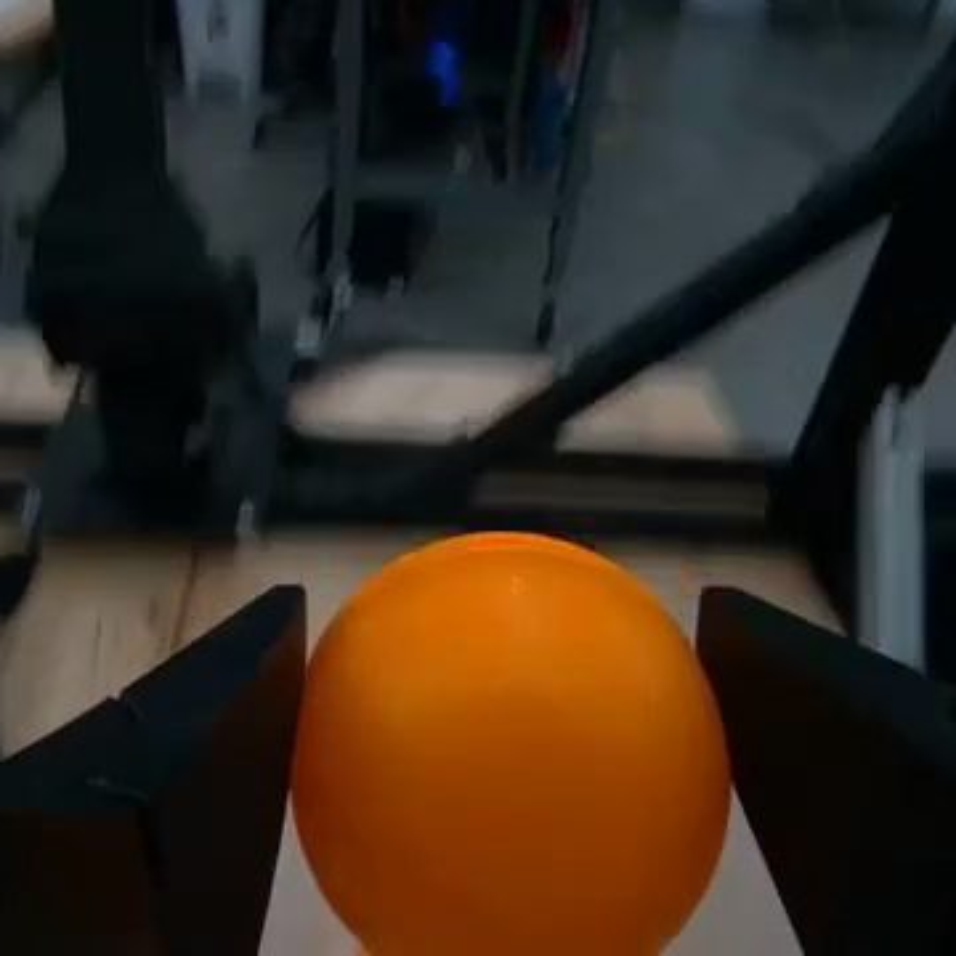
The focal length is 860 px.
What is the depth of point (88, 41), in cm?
35.0
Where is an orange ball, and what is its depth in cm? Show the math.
Pixel: (516, 774)
Edges: (298, 744), (723, 744)
Size in pixels = 723 - 298 = 425 px
True size: about 4.6 cm
Distance = focal length * true size / size in pixels = 860 * 4.6 / 425 = 9.3 cm
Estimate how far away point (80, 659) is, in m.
0.386
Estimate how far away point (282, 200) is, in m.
3.140
